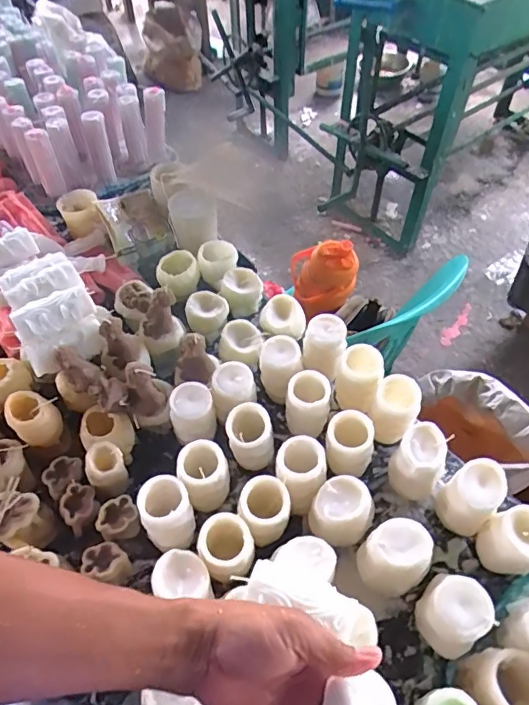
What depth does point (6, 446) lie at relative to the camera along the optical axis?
668 millimetres

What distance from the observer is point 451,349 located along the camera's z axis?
169.8 cm

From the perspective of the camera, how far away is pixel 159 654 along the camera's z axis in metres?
0.347

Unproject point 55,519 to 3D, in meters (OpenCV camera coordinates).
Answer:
(-0.275, 0.220, 0.669)

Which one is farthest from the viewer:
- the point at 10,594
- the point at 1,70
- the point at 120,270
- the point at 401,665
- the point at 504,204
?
the point at 504,204

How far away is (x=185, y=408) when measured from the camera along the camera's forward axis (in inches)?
26.65

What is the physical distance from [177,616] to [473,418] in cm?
84.5

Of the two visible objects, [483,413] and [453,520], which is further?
[483,413]

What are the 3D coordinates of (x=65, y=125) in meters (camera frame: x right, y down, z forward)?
(-0.397, -0.452, 1.008)

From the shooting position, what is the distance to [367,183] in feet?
7.477

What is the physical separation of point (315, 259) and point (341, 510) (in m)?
0.630

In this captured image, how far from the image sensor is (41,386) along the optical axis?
77.9cm

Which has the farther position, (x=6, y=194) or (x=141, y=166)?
(x=141, y=166)

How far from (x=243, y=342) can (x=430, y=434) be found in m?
0.312

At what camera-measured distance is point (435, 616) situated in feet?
1.755

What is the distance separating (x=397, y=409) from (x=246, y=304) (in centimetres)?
32.6

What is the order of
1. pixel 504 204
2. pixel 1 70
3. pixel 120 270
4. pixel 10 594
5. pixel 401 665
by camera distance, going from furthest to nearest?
1. pixel 504 204
2. pixel 1 70
3. pixel 120 270
4. pixel 401 665
5. pixel 10 594

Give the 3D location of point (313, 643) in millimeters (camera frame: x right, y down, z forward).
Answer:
(33, 196, 341)

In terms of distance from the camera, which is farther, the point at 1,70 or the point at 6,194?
the point at 1,70

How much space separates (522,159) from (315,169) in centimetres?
105.9

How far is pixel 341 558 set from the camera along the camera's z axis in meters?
0.660

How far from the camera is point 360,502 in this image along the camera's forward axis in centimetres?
60.1

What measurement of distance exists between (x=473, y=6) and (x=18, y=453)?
1.627 meters
